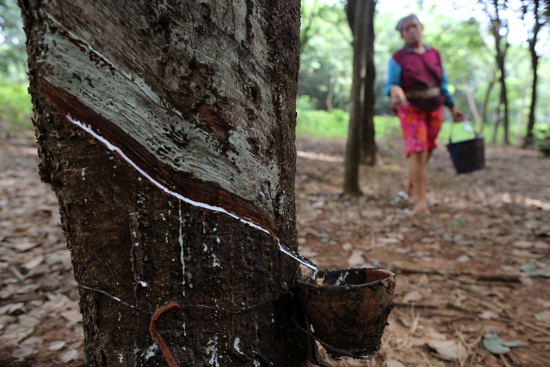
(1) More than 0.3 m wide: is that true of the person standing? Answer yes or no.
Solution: yes
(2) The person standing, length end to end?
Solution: Around 1.50 m long.
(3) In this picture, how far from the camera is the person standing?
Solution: Roughly 3.09 m.
